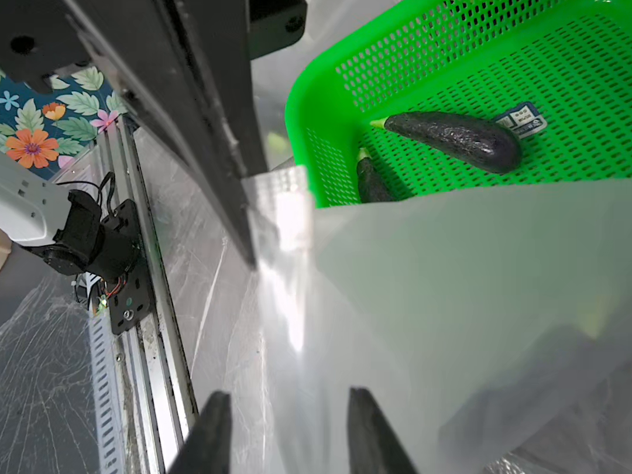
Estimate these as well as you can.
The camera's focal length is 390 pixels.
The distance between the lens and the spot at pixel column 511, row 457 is 33.1 cm.
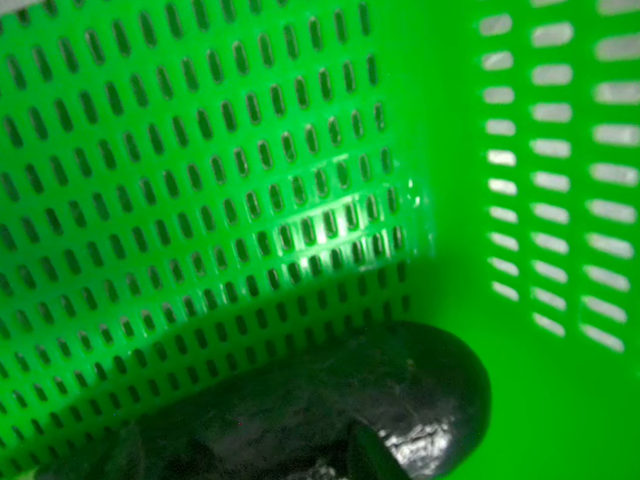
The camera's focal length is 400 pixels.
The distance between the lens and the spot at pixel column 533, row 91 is 10.7 cm.
